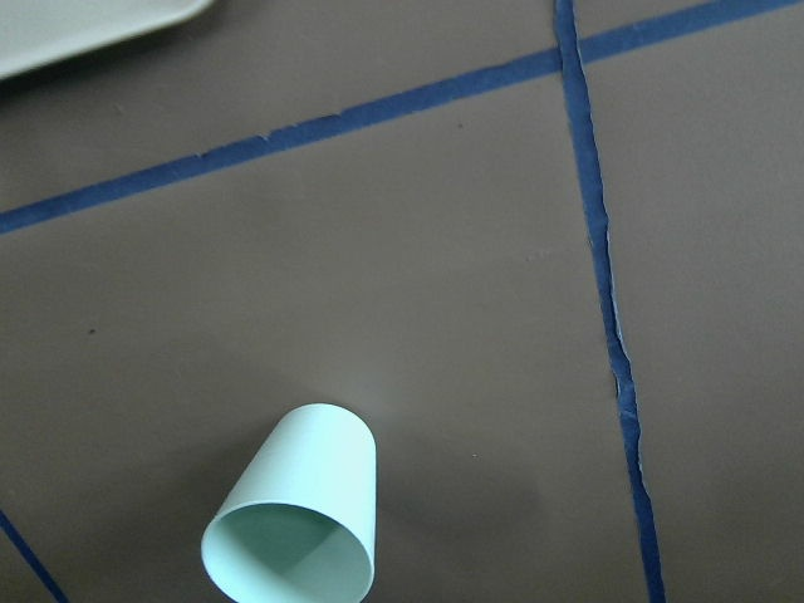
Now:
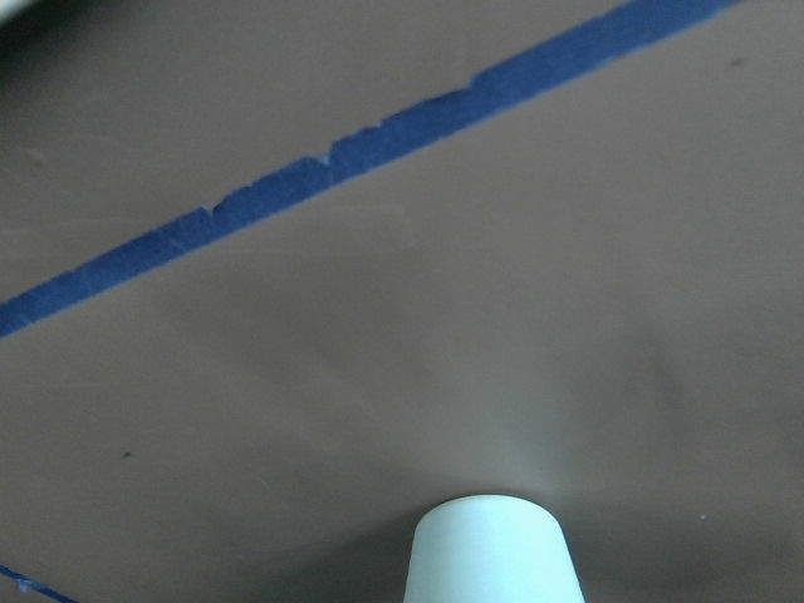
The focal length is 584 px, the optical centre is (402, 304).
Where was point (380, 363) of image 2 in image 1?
[264, 272]
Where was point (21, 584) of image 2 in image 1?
out of view
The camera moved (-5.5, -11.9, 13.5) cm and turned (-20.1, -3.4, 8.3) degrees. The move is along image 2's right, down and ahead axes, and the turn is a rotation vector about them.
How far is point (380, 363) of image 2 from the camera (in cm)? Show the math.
Match in image 1: (264, 272)
Lens distortion: small
With the camera's turn undone = (264, 272) rotated by (20.1, 3.4, -8.3) degrees = (272, 76)
Shift in y = 76 - 363 = -287 px
Pixels from centre = 76 - 304 = -228 px
Depth = (focal length * move down - pixels from centre * move ahead) / shift = (584 * (-11.9) - (-228) * 13.5) / (-287) = (-6949.6 - (-3078)) / (-287) = -3871.6 / (-287) = 13.5 cm
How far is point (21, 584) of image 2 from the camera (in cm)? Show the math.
Match in image 1: out of view, so can't triangulate
Depth: about 27.2 cm
